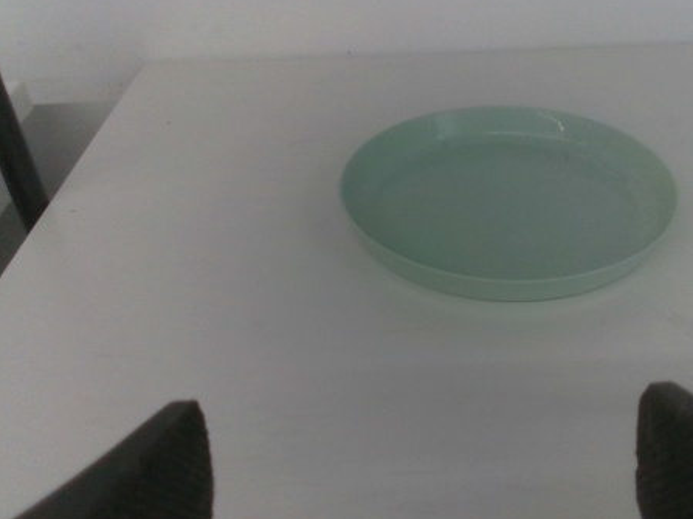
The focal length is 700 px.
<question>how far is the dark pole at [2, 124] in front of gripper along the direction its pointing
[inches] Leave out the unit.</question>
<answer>11.5</answer>
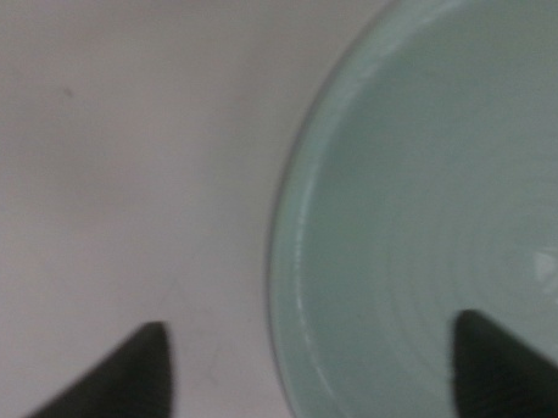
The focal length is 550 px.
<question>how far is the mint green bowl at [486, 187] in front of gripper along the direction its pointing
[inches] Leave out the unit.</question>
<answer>3.0</answer>
